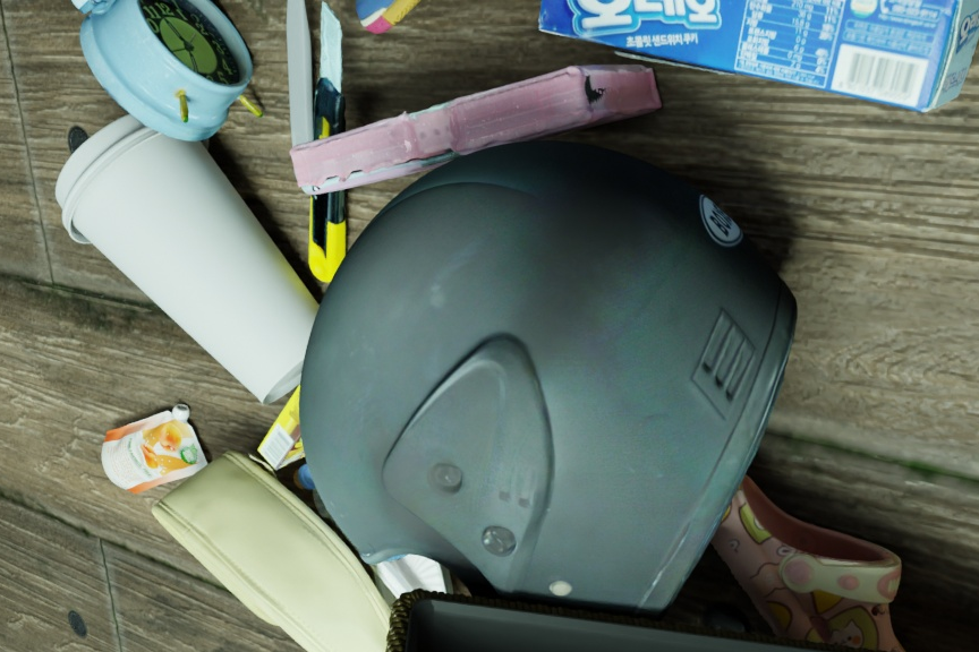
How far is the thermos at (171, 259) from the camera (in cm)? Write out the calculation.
Edges: (66, 160), (303, 365)
Physical span parallel to the image plane ≈ 24.4 cm
Span in the image = √((303 − 66)² + (365 − 160)²) = 313 px
Focal length ≈ 1040 px
Distance = focal length × physical span ÷ span in the image = 1040 × 24.4 ÷ 313 = 81.1 cm
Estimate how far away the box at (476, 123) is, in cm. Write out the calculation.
Edges: (293, 172), (656, 78)
Physical span parallel to the image plane ≈ 23.4 cm
Span in the image = √((656 − 293)² + (172 − 78)²) = 375 px
Distance = focal length × physical span ÷ span in the image = 1040 × 23.4 ÷ 375 = 64.9 cm
